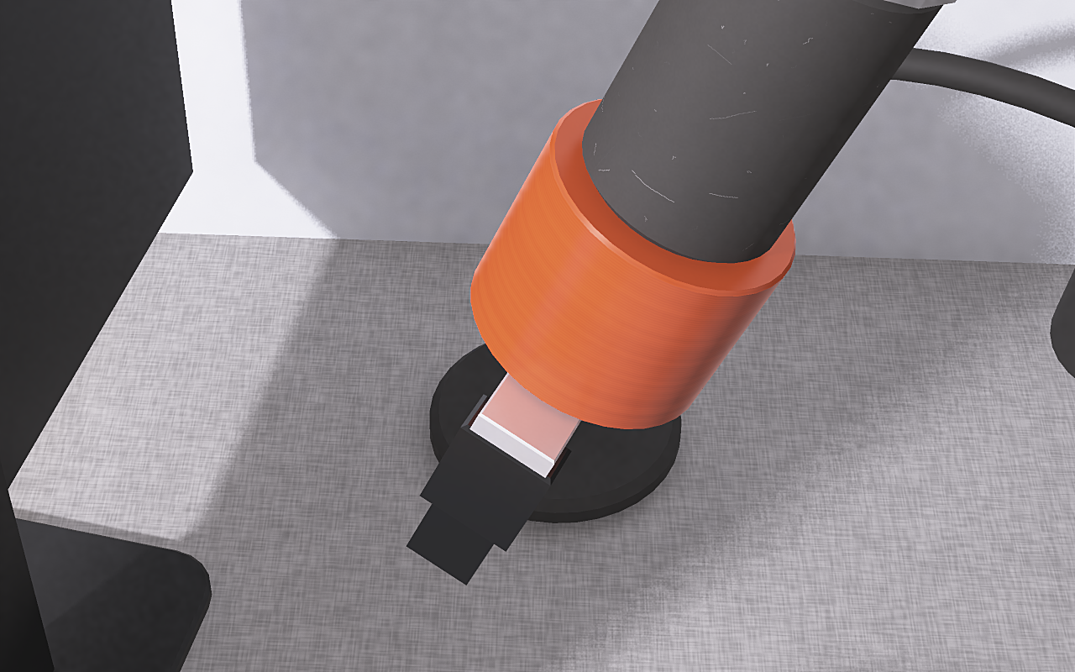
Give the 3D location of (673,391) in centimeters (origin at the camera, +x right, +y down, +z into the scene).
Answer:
(3.1, 1.2, 40.6)

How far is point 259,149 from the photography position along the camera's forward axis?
3.425 ft

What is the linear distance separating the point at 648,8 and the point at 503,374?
0.697 feet

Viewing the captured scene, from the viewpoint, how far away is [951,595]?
0.91m

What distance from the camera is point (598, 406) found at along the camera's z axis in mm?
404

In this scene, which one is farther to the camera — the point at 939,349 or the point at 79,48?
the point at 939,349

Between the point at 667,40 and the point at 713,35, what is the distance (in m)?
0.01

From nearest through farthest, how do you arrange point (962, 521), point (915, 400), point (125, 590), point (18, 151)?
point (18, 151)
point (125, 590)
point (962, 521)
point (915, 400)

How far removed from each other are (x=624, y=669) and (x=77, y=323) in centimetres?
31.1

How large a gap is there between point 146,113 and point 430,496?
543 millimetres

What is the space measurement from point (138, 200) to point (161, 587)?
197mm

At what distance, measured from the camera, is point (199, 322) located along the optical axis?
103.4cm

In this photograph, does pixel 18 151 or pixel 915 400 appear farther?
pixel 915 400

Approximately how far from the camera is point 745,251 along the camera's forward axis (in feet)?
1.25

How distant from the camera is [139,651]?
0.86 m

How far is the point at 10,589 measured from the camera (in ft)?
2.56

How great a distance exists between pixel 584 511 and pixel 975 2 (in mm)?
343

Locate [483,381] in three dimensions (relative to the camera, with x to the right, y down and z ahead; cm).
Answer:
(-2.9, 2.5, 98.2)

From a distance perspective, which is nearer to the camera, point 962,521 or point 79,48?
point 79,48

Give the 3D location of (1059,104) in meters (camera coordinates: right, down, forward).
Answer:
(0.210, -0.093, 0.729)

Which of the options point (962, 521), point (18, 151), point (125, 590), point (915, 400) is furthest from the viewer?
point (915, 400)

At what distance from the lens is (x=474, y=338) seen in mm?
1031

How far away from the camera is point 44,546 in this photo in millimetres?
900
